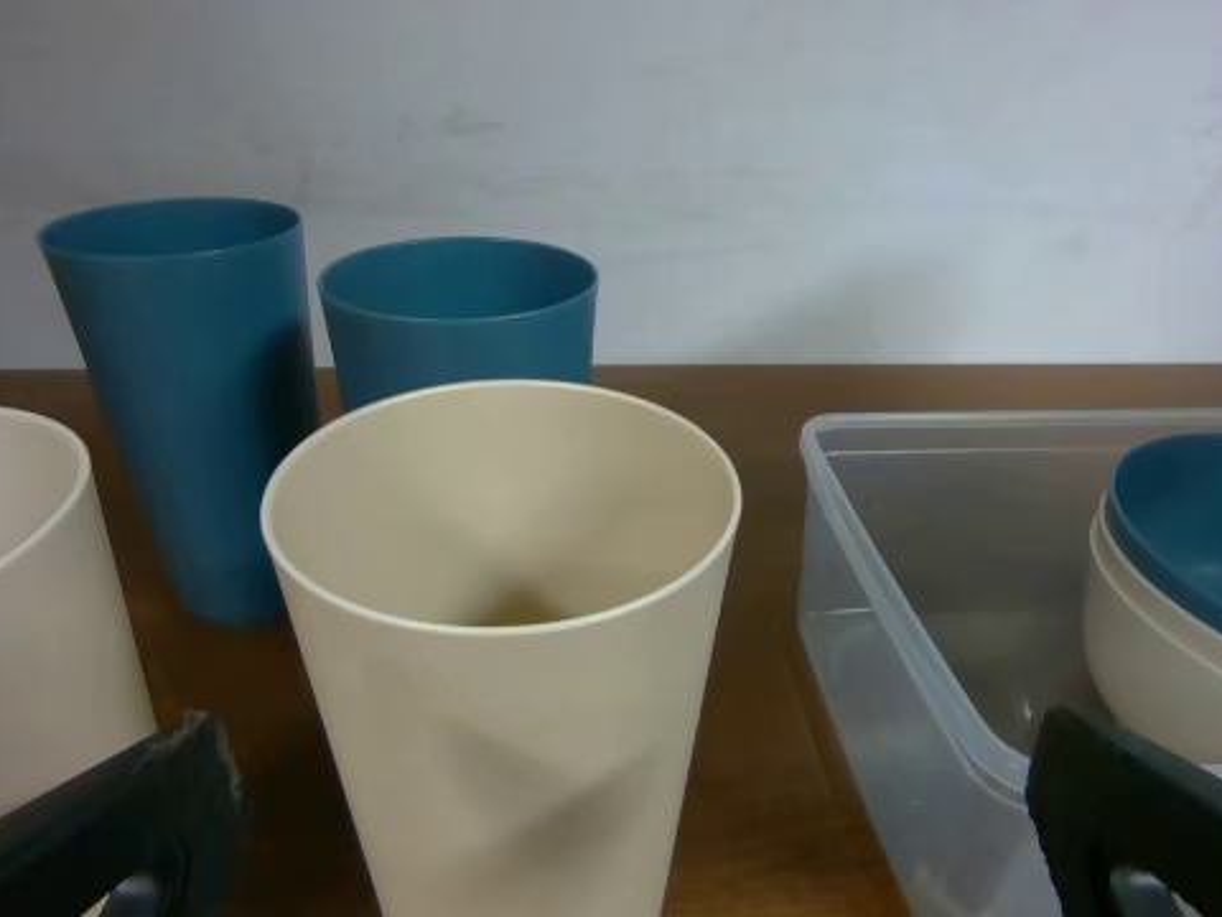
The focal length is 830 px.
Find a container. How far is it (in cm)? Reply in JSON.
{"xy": [955, 495], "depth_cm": 35.8}
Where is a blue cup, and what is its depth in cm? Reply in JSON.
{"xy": [179, 278], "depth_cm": 28.0}
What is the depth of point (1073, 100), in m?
0.593
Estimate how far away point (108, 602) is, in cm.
19.2
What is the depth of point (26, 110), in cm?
52.0
